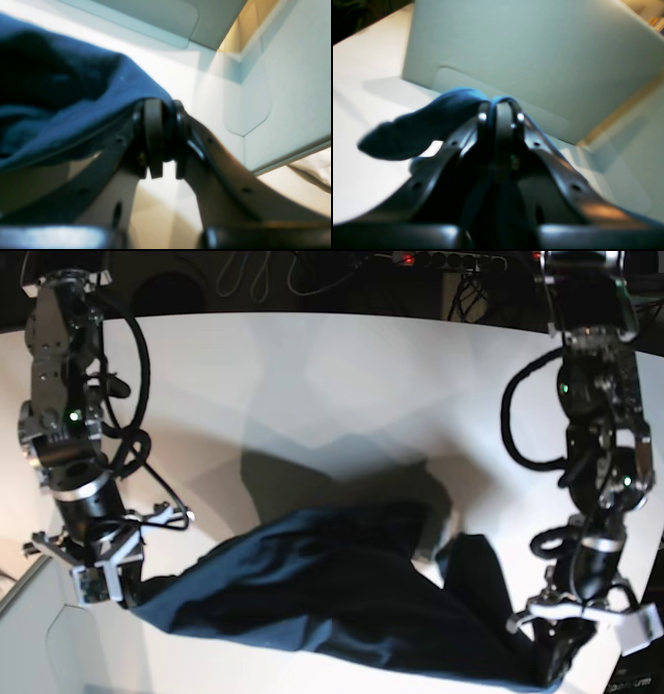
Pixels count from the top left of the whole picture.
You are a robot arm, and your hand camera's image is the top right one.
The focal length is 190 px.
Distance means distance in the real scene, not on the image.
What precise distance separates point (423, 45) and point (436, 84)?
0.420ft

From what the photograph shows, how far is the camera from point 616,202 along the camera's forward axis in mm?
662

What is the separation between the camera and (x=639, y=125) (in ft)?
2.28

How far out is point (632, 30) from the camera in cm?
55.4

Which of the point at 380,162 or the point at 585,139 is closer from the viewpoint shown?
the point at 380,162

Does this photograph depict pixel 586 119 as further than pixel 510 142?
Yes

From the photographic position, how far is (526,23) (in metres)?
0.54

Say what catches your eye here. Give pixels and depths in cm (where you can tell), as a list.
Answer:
- white panel [533,58]: 60.0 cm
- cloth [422,128]

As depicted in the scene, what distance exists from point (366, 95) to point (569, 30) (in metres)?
0.61

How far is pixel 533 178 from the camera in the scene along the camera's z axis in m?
0.08

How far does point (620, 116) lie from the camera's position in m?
0.77

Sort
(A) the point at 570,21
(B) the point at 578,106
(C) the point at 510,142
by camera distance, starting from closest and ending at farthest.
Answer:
1. (C) the point at 510,142
2. (A) the point at 570,21
3. (B) the point at 578,106

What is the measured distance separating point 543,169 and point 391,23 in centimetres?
115.2

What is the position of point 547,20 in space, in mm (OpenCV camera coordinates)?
(139, -293, 530)

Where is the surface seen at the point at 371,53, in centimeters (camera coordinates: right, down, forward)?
(-47.1, -26.3, 68.7)

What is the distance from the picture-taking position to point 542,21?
53.3 cm

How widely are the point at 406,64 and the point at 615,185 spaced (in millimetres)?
845

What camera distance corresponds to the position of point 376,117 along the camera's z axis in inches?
18.93
